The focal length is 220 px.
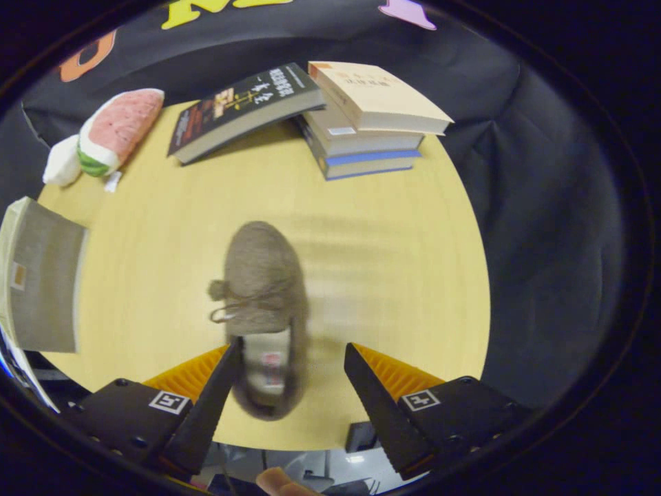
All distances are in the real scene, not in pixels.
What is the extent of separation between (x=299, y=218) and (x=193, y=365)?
235mm

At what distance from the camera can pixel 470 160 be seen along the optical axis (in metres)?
0.68

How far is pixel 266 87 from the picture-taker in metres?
0.24

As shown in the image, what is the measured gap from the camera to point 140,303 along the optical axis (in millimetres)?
206

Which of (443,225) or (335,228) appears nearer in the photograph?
(335,228)

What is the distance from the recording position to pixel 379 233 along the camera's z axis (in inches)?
11.79

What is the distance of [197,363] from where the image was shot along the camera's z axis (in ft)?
0.31

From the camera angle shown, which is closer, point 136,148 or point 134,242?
point 134,242

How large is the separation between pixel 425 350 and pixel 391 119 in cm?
34.2

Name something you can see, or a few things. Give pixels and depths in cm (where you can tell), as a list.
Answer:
- desk (387,261): 28.6 cm
- storage box (39,275)
- shoe (263,303): 17.5 cm

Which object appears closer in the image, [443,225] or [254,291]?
[254,291]

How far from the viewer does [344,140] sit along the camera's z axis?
0.842ft

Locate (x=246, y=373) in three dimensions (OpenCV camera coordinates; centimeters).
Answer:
(-7.8, 14.3, 17.4)

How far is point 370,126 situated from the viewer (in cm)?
24.0

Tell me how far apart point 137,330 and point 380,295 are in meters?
0.33

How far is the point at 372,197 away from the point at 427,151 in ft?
0.70

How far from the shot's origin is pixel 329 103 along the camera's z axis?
10.03 inches

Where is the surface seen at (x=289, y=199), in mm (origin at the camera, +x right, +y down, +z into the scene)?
(-55, -77, 297)
